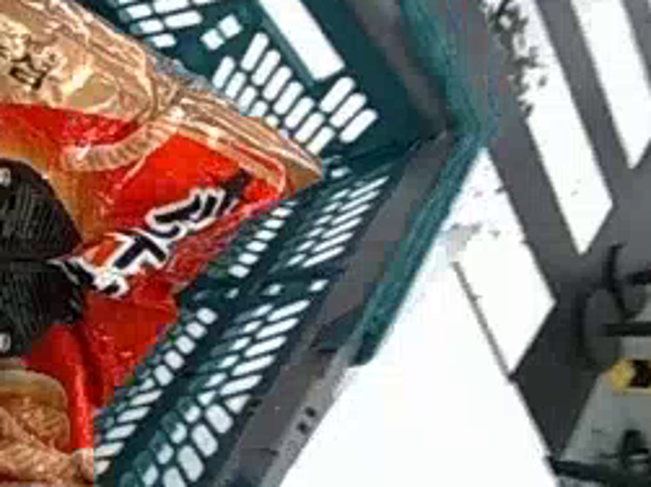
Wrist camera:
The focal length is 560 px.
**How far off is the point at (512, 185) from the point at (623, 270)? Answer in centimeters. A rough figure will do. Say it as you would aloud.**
Ninety centimetres

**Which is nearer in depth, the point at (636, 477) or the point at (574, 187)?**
The point at (636, 477)

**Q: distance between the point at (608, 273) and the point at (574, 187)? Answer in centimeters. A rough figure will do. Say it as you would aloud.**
Forty-three centimetres

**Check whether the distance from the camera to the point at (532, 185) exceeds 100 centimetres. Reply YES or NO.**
YES

